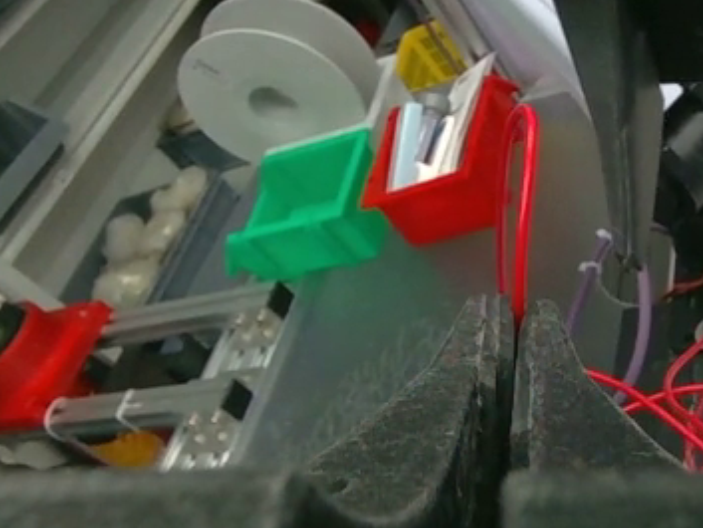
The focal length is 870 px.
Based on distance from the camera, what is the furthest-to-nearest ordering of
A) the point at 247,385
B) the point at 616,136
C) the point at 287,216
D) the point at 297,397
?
the point at 287,216 > the point at 247,385 > the point at 297,397 > the point at 616,136

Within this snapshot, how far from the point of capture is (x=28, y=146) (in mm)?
2061

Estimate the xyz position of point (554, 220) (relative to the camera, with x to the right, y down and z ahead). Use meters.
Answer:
(0.182, -0.039, 0.762)

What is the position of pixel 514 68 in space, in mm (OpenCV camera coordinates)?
(166, -199, 863)

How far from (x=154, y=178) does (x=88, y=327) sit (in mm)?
1690

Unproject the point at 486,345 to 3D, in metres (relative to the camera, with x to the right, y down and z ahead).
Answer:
(0.018, 0.011, 0.114)

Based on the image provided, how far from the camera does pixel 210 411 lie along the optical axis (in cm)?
86.4

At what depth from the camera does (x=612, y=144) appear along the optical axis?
0.243m

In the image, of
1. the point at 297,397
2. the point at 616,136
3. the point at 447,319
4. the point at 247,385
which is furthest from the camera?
the point at 247,385

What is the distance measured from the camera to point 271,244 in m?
0.907

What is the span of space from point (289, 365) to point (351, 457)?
0.794 meters

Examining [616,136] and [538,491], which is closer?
[538,491]

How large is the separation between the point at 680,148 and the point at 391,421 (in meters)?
0.492

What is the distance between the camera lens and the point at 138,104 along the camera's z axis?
2774 millimetres

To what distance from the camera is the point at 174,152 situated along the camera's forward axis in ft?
9.158

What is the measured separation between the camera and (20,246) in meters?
2.073

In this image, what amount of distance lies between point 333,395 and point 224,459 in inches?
4.73

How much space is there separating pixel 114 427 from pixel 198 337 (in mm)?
133

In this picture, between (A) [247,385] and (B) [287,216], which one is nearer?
(A) [247,385]

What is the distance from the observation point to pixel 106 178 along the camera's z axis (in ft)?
8.803

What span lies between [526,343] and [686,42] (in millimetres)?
182

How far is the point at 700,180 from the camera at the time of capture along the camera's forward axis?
53.3 centimetres

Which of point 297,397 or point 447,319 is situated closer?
point 447,319
